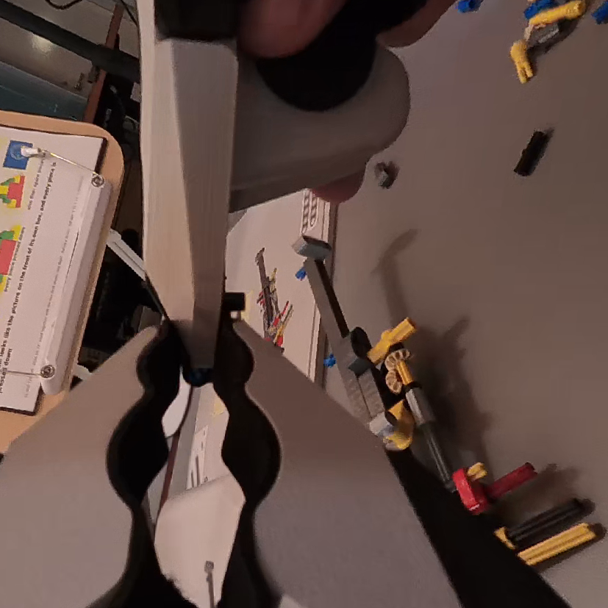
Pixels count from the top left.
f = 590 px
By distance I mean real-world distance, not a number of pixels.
Input: Give me the direct distance from the spot at (442,246) to the spot at (436,109).
Output: 8.9 cm.
Input: Is the spot at (353,447) or the spot at (103,37) the nearer one?
Output: The spot at (353,447).
Input: Is the spot at (409,419) less than 40 cm from the camera? Yes or no?
Output: Yes.
Input: At what distance from the camera does the spot at (442,246) appear?
Output: 29.6 cm.
Input: Given the spot at (436,109) and the spot at (195,126), return the one farther from the camera.
Output: The spot at (436,109).
Input: Please tell me the depth of the spot at (330,492) as seen from the camera.
Output: 8.7 cm.
Input: How far is it from the spot at (353,447) over to the spot at (103,37)?
Output: 509.3 cm.
Input: From the spot at (409,419), how far is the spot at (330,492)?
Output: 15.7 cm.
